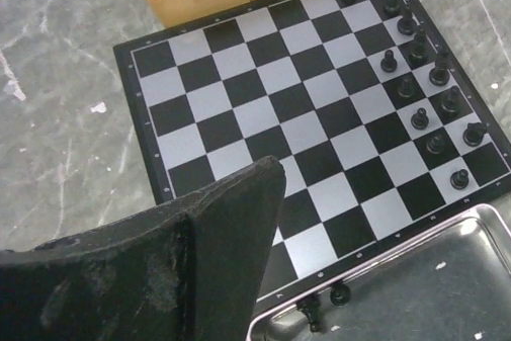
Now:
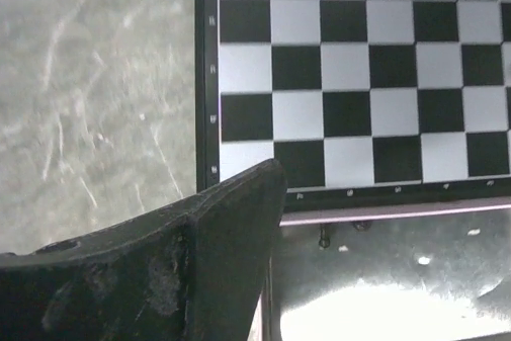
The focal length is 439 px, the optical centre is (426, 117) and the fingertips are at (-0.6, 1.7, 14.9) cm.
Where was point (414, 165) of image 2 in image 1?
[364, 230]
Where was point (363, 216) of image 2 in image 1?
[336, 279]
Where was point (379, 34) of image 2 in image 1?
[299, 145]
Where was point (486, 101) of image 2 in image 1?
[402, 157]
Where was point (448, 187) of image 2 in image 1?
[400, 235]
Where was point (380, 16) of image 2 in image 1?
[295, 132]
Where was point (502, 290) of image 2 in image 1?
[489, 306]
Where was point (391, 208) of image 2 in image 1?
[358, 267]
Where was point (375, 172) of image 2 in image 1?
[335, 250]
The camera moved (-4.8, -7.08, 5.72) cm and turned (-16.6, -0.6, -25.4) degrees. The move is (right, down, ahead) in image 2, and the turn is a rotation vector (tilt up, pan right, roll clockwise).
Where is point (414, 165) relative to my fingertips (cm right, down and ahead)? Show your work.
Match in image 1: (364, 230)
Lens distortion: small
Without the rotation = (364, 230) rotated by (16.6, 0.6, 25.4) degrees = (356, 69)
Parallax in y = 69 − 165 = -96 px
Pixels from centre = 69 − 117 = -48 px
Depth = (focal length × move down − pixels from centre × move ahead) / parallax = (439 × (-7.08) − (-48) × 5.72) / (-96) = (-3108.12 − (-274.56)) / (-96) = -2833.56 / (-96) = 29.5 cm
Right of the camera = (x − centre x) × depth / focal length = (414 − 426) × 29.5 / 439 = -0.8 cm
Down from the camera = (y − centre y) × depth / focal length = (165 − 117) × 29.5 / 439 = 3.2 cm
Offset = (right, down, depth) − fingertips = (-0.8, 3.2, 29.5) − (-0.6, 1.7, 14.9) = (-0.2, 1.5, 14.6) cm
If I closed now, would that point be between the fingertips? no
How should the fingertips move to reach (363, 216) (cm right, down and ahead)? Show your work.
Match in image 1: (336, 279)
Lens distortion: small
Without the rotation = (336, 279) rotated by (16.6, 0.6, 25.4) degrees = (314, 99)
Parallax in y = 99 − 216 = -117 px
Pixels from centre = 99 − 117 = -18 px
Depth = (focal length × move down − pixels from centre × move ahead) / parallax = (439 × (-7.08) − (-18) × 5.72) / (-117) = (-3108.12 − (-102.96)) / (-117) = -3005.16 / (-117) = 25.7 cm
Right of the camera = (x − centre x) × depth / focal length = (363 − 426) × 25.7 / 439 = -3.7 cm
Down from the camera = (y − centre y) × depth / focal length = (216 − 117) × 25.7 / 439 = 5.8 cm
Offset = (right, down, depth) − fingertips = (-3.7, 5.8, 25.7) − (-0.6, 1.7, 14.9) = (-3.1, 4.1, 10.8) cm
If I closed now, would that point be between the fingertips? no
